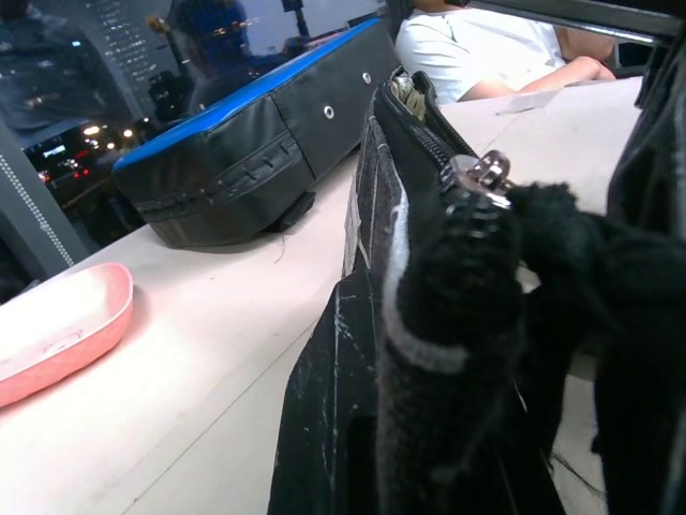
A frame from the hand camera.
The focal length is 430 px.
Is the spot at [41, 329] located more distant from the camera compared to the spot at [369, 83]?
No.
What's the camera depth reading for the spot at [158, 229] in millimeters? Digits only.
483
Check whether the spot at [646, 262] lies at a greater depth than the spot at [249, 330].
No.
